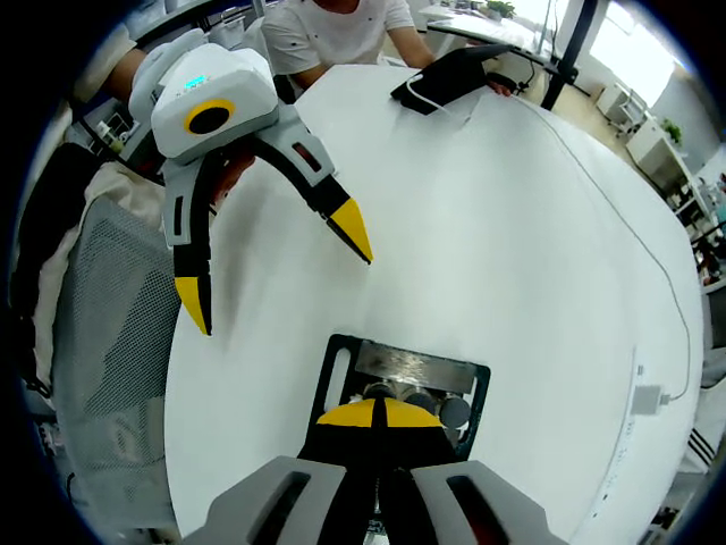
hey which is further back, the surface at [311, 206] or the surface at [327, 234] -> the surface at [327, 234]
the surface at [311, 305] further than 10 in from cam -> no
At what distance from the camera does the surface at [567, 335] appear? -> 7.4 in
What's the depth to the surface at [470, 184]? -> 9.3 in
what's the real distance the surface at [567, 335] to the surface at [311, 206] -> 10.6 in
Please report the distance between the lens and the surface at [431, 333]. -> 7.6 in
Depth estimate for the surface at [297, 217], please. -> 9.0 in
